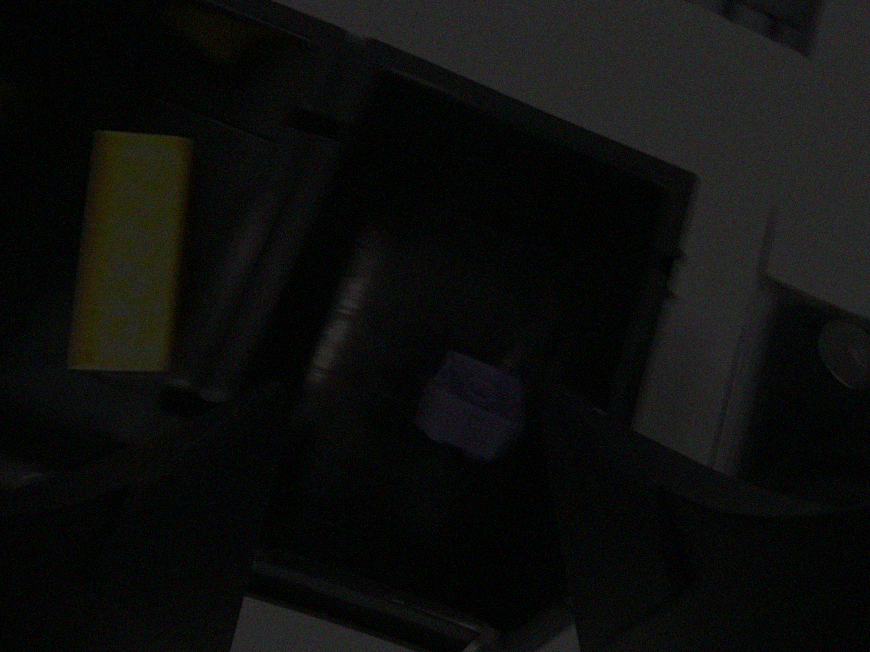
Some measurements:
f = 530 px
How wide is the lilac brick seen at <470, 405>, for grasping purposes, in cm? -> 4.0 cm
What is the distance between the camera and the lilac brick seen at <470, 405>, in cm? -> 19.9 cm
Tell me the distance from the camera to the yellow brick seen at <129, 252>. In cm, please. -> 20.2 cm
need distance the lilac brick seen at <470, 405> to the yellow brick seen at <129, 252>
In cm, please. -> 14.3 cm
